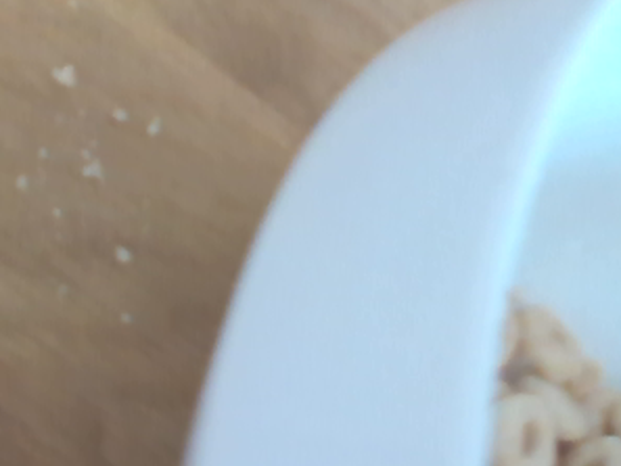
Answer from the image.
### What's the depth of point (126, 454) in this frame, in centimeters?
14.4

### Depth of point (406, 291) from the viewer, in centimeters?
8.6

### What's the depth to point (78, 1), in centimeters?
14.9

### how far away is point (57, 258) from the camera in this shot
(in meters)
0.141

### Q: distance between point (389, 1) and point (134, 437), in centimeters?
8.1

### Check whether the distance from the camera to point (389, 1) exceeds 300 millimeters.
no

